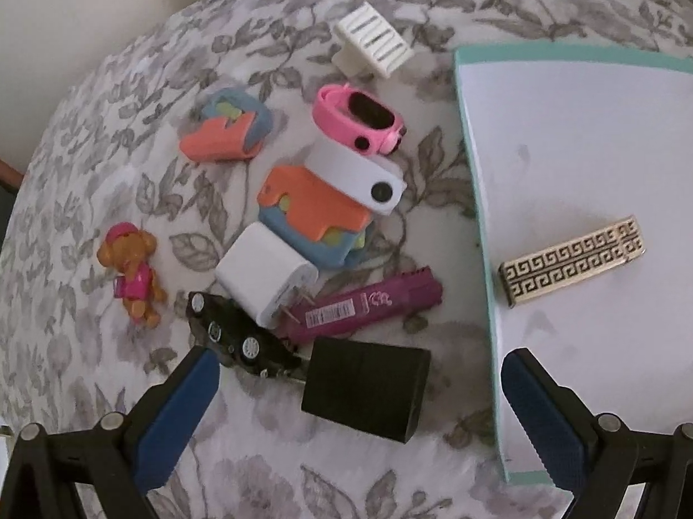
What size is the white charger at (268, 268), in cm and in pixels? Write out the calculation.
True span ≈ 4.1 cm
Endpoints: (237, 302), (290, 246)
Apparent span = √((290 - 237)² + (302 - 246)²) = 77 px
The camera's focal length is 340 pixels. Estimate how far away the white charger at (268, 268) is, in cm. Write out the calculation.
Depth = focal length · true span / apparent span = 340 · 4.1 / 77 = 18.1 cm
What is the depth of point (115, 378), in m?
0.210
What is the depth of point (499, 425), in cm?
13.4
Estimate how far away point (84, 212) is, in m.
0.292
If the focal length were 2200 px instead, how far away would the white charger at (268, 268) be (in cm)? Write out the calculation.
Depth = focal length · true span / apparent span = 2200 · 4.1 / 77 = 117.1 cm
